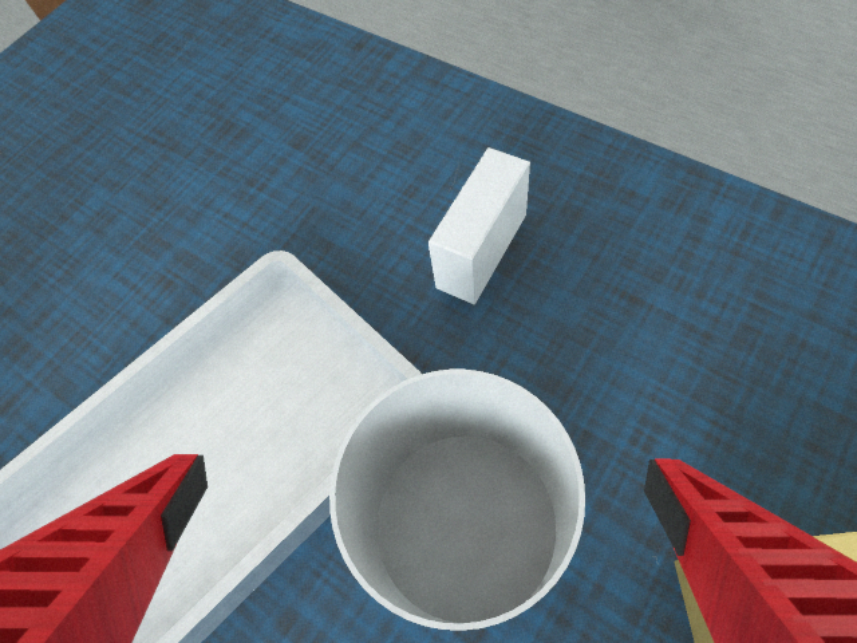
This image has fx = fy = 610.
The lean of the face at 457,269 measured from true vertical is 0 degrees.
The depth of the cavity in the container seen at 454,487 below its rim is 62 millimeters.
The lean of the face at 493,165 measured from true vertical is 90 degrees.
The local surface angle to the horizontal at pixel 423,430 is 90 degrees.
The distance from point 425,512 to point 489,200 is 118 millimeters.
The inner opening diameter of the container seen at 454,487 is 63 millimeters.
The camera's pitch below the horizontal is 63 degrees.
